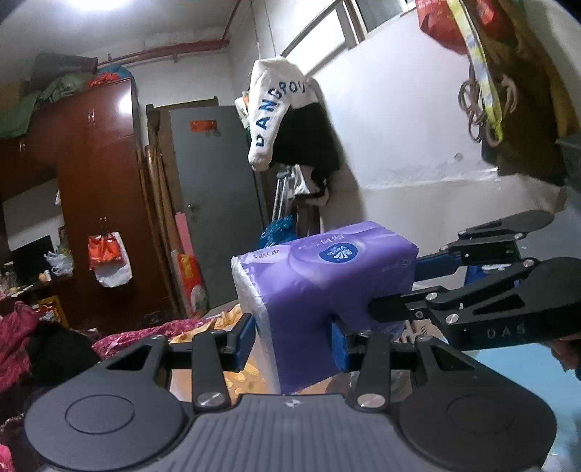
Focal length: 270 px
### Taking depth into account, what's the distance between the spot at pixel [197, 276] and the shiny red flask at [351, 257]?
Not found

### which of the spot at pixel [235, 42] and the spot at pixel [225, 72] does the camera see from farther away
The spot at pixel [225, 72]

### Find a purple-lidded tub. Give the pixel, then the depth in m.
No purple-lidded tub visible

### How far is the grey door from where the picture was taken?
2.48 metres

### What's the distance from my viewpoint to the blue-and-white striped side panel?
No blue-and-white striped side panel visible

